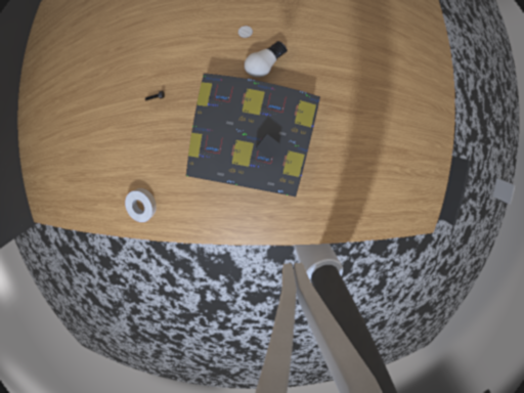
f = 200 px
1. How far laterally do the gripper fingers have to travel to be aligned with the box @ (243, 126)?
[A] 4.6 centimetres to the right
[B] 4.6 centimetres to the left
B
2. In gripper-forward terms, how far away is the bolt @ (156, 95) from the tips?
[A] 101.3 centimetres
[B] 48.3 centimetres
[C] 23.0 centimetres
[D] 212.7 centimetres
C
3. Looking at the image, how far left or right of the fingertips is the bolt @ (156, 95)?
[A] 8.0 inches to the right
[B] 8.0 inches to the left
B
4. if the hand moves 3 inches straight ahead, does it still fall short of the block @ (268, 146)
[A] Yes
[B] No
A
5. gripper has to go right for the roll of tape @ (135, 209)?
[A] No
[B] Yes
A
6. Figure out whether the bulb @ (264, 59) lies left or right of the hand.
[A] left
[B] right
A
